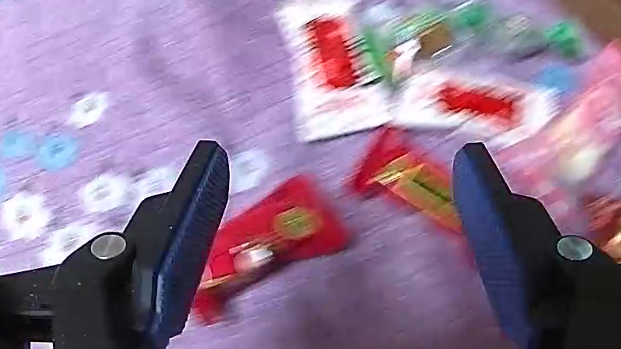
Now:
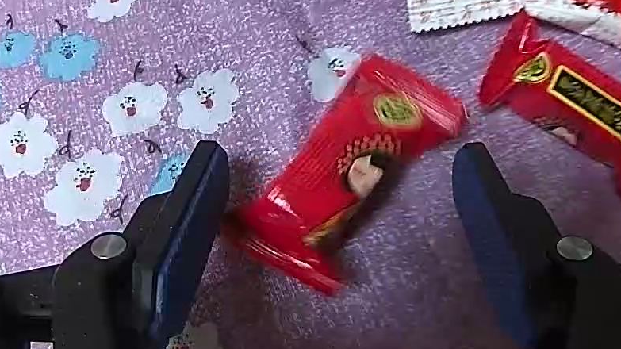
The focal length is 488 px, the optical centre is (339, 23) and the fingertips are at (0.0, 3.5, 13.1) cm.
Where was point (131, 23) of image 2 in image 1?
[101, 128]
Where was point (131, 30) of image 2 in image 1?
[101, 133]
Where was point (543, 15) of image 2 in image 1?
[410, 124]
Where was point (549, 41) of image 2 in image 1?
[411, 146]
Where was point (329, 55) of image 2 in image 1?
[243, 157]
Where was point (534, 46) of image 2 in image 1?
[397, 151]
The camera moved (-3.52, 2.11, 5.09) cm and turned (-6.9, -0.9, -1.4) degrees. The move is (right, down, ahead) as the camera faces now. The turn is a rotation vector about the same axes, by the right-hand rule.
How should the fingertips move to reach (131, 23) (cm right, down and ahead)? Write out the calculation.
Match in image 1: (101, 128)
Lens distortion: too large to triangulate
Depth ≈ 15.7 cm
Right of the camera ≈ -7.2 cm
Down from the camera ≈ 0.0 cm
From the fingertips = (right, down, depth) − fingertips = (-7.2, 0.0, 15.7) − (0.0, 3.5, 13.1) = (-7.2, -3.5, 2.6) cm
Is that point where the fingertips would close? no
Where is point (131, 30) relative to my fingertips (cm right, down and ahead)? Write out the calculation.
Match in image 1: (101, 133)
Lens distortion: too large to triangulate
Depth ≈ 15.6 cm
Right of the camera ≈ -7.1 cm
Down from the camera ≈ 0.2 cm
From the fingertips = (right, down, depth) − fingertips = (-7.1, 0.2, 15.6) − (0.0, 3.5, 13.1) = (-7.1, -3.3, 2.5) cm
Is that point where the fingertips would close? no
